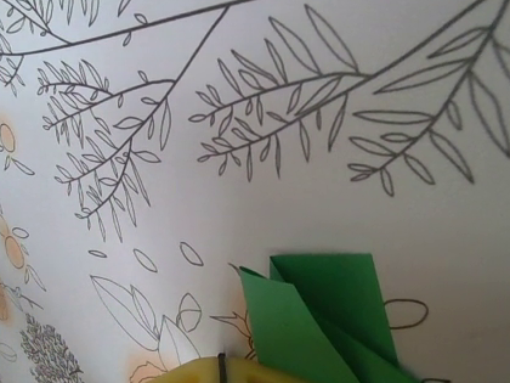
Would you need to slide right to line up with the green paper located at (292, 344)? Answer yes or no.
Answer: Yes.
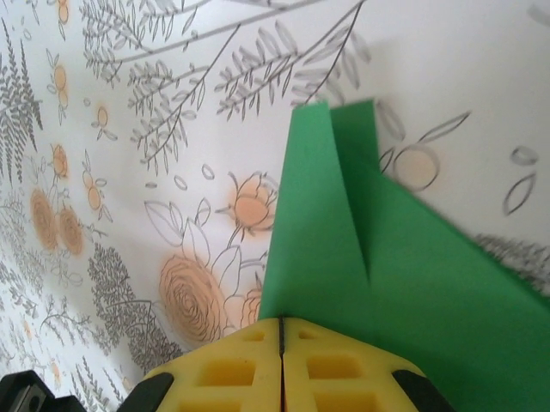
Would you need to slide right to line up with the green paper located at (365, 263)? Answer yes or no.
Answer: Yes.
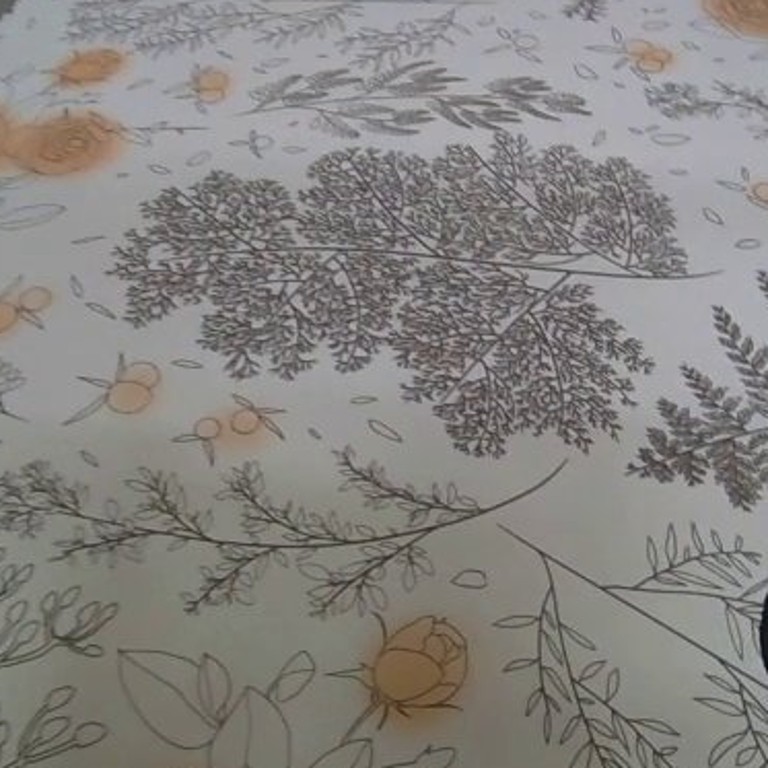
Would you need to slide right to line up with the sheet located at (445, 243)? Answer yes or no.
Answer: Yes.
